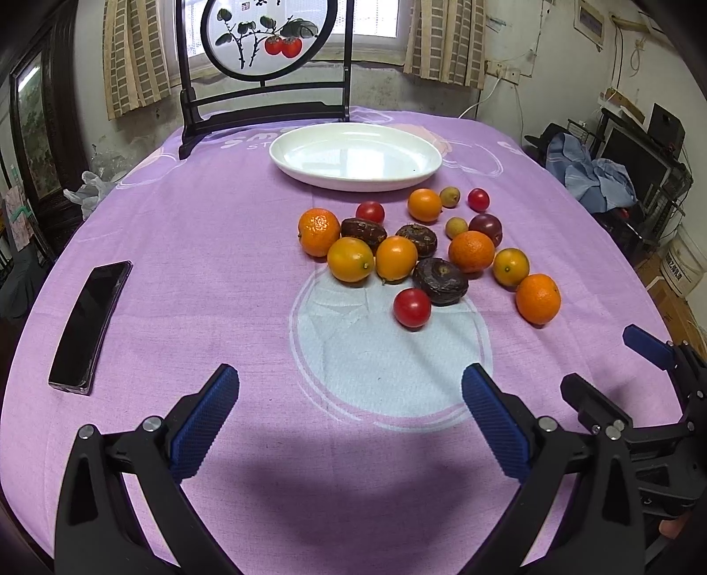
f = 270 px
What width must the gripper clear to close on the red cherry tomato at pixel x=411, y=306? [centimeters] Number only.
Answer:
2.8
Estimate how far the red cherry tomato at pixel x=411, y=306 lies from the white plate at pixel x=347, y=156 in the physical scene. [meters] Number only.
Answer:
0.301
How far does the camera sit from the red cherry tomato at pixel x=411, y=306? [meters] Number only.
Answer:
0.194
